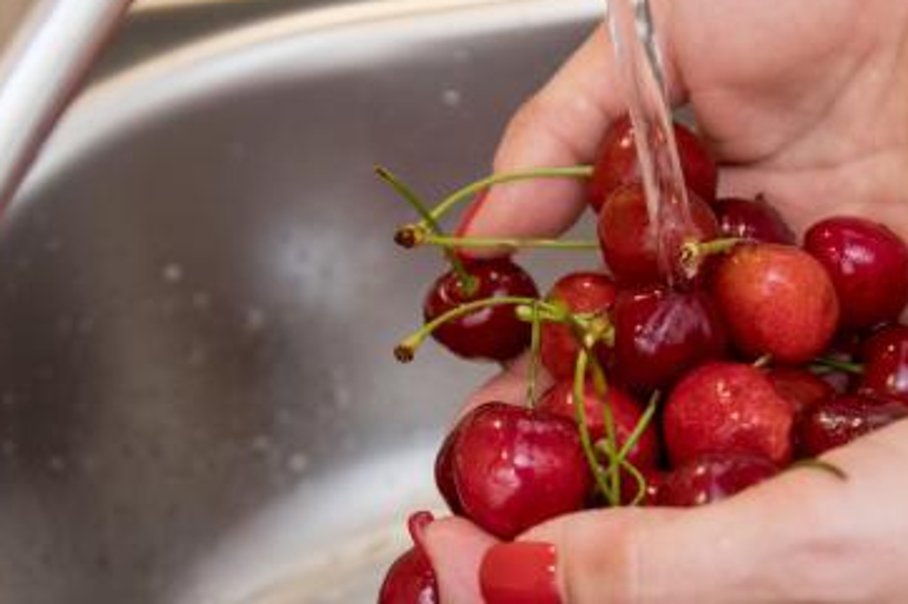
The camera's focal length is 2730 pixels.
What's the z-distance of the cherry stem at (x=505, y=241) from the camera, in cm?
51.7
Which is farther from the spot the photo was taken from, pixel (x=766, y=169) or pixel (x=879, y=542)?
pixel (x=766, y=169)
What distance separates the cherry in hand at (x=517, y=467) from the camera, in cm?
45.3
